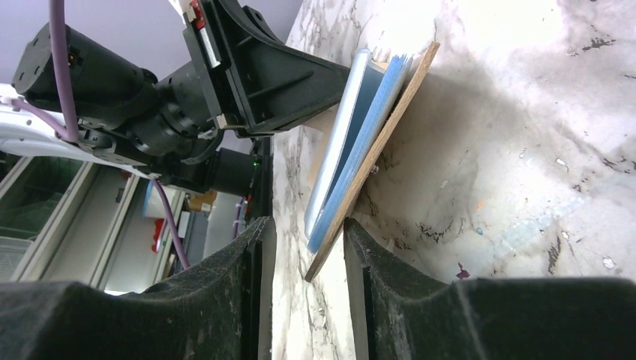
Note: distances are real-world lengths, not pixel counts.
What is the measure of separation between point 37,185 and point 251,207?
240.6cm

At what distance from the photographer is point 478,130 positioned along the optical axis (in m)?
0.130

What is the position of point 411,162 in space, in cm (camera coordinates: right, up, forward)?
(4.6, 1.0, 16.4)

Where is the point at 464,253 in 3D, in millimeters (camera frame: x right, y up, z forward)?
(54, -27, 122)

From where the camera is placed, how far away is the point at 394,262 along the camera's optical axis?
89 millimetres

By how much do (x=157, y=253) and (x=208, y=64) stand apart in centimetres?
238.7

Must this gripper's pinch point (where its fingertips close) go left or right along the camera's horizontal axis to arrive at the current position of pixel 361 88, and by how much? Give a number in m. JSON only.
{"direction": "right", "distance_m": 0.025}

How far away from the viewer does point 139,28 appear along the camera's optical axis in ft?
1.903

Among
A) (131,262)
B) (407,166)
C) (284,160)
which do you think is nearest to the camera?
(407,166)

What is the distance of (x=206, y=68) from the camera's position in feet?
0.727

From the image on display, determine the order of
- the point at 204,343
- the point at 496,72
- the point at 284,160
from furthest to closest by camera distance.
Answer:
the point at 284,160 → the point at 496,72 → the point at 204,343

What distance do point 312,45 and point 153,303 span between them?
0.400 metres

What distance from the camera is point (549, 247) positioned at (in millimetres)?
95

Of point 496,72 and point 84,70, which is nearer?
point 496,72

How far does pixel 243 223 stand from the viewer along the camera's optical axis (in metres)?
0.514

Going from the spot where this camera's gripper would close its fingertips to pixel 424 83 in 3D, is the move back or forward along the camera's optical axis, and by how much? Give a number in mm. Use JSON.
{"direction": "forward", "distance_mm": 20}

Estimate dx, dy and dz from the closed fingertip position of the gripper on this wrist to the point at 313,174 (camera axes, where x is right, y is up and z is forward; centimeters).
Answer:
(-0.1, 2.5, 12.9)

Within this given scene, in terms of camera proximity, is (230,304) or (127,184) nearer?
(230,304)

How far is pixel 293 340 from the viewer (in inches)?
9.48

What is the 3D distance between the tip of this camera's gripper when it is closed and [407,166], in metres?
0.059

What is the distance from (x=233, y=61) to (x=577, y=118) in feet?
0.644

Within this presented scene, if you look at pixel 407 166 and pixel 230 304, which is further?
pixel 407 166

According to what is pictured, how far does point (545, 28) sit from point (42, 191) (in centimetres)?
273.8

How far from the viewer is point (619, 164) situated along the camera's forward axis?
84 mm

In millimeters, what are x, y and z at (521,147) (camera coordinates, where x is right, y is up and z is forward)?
(69, 12, 110)

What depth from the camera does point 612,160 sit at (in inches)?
3.37

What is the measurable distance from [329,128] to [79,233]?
96.43 inches
